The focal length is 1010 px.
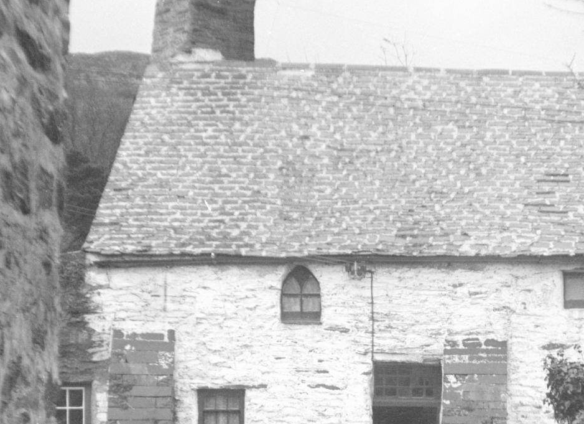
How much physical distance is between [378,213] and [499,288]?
2281 mm

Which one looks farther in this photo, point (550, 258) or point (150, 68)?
point (150, 68)

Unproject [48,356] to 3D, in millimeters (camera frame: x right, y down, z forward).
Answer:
(-1105, 662, 4766)

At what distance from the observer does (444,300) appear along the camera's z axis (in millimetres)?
15398

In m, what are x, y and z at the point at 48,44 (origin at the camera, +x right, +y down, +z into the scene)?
(-1.12, -0.77, 4.87)

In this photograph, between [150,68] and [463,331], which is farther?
[150,68]

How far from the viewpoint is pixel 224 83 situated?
18.5 metres

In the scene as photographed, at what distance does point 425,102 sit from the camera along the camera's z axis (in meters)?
17.8

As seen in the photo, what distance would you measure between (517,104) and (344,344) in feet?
17.9

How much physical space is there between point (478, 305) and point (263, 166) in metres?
4.33

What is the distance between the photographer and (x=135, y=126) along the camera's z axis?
1782 cm

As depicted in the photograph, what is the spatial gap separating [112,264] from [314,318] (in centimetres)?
323

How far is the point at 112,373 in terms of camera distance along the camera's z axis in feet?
51.9

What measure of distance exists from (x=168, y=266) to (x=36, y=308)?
37.5ft

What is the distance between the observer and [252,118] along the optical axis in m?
17.8

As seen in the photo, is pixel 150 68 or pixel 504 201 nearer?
pixel 504 201

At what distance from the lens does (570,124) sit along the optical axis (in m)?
17.2

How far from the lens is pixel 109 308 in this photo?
16.1 m

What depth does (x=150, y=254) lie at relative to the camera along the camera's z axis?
15.9 meters

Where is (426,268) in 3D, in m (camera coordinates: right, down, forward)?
(2.06, 0.87, 15.47)

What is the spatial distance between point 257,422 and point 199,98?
5987 millimetres
